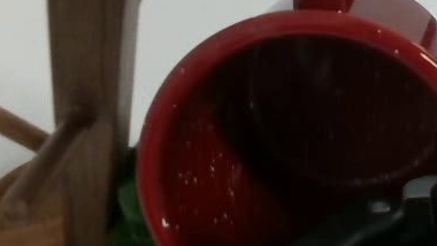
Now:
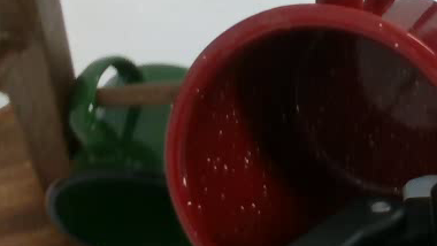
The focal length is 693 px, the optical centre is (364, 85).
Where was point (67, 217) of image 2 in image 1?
out of view
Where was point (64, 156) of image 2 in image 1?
[103, 229]
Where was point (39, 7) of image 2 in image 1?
[119, 84]
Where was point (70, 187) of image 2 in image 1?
out of view
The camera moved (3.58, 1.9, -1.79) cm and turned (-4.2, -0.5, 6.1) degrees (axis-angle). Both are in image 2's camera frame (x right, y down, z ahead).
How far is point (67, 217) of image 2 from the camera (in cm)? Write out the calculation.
Match in image 1: out of view, so can't triangulate
Depth by eye: about 33.2 cm
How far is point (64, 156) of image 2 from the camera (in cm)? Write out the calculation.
Match in image 1: (103, 229)
Lens distortion: too large to triangulate
Depth by eye: about 33.8 cm
